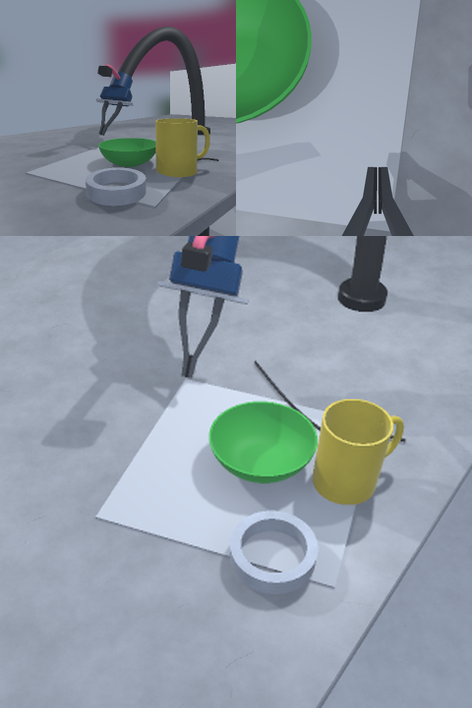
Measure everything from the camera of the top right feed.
The gap from the gripper tips to the bowl at 261,55 is around 0.16 meters.
